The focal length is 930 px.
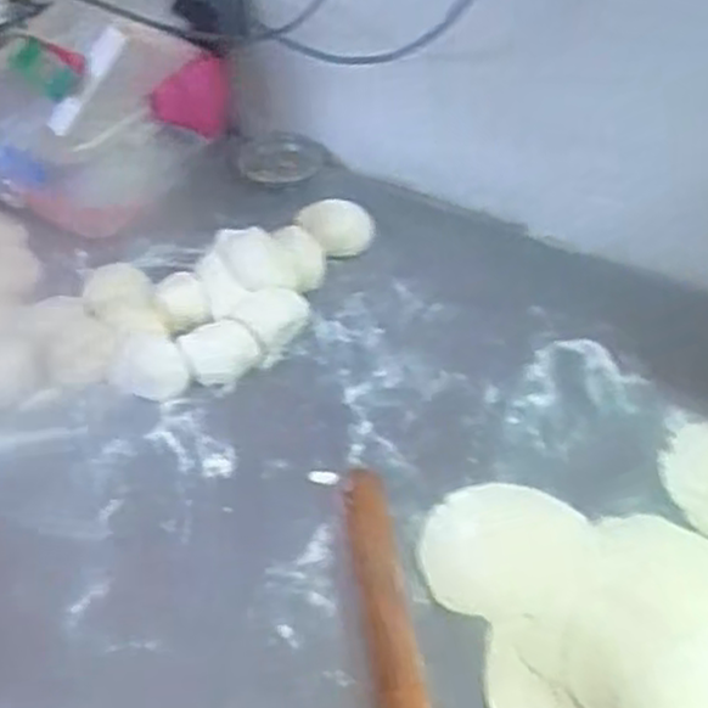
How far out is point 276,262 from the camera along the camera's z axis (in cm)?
82.4

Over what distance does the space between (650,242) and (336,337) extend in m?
0.29

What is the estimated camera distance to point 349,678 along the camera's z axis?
1.957 feet

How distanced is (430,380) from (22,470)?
1.082 feet

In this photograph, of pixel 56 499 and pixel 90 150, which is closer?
pixel 56 499

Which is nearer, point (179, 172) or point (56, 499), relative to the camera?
point (56, 499)

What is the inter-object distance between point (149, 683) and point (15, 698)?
0.273 feet

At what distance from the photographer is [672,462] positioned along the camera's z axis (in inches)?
27.48

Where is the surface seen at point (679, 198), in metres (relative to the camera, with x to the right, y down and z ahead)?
(0.274, -0.131, 0.794)

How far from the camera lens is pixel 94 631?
0.61 metres

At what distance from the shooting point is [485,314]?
0.81m

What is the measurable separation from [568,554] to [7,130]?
1.821ft

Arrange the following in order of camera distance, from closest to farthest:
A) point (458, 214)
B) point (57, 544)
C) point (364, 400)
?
point (57, 544), point (364, 400), point (458, 214)

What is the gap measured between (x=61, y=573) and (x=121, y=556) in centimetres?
4.2

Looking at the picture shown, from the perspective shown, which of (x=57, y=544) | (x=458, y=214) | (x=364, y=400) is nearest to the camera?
(x=57, y=544)

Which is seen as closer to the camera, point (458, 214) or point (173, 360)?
point (173, 360)

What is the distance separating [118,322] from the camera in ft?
2.54

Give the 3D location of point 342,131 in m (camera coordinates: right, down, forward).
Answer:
(-0.012, -0.228, 0.950)

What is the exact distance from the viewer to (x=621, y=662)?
0.59 m

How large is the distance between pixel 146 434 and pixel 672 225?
47.9 cm

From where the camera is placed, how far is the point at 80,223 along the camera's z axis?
89.5cm

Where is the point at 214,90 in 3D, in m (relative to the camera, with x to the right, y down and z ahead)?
(-0.134, -0.253, 0.883)

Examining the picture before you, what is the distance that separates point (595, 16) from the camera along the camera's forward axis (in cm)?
73.9
